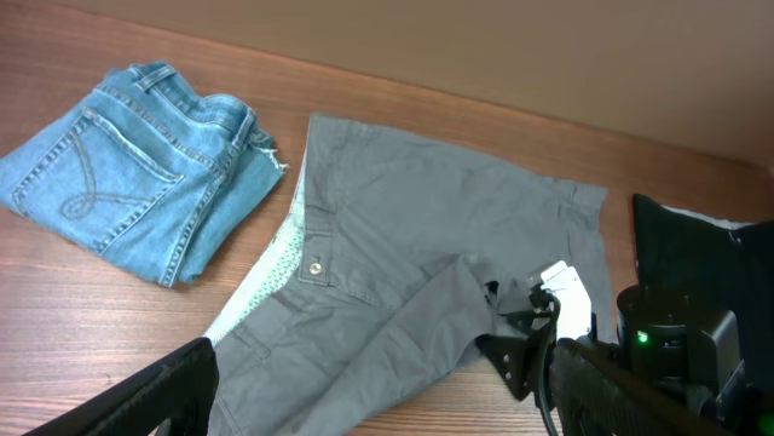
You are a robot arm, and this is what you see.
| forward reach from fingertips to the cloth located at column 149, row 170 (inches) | 13.5 |
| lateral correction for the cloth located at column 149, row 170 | left |
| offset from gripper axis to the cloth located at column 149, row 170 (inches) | 10.5 to the left / 2.8 down |
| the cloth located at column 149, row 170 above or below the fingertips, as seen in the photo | above |
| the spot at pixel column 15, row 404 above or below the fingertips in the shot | below |
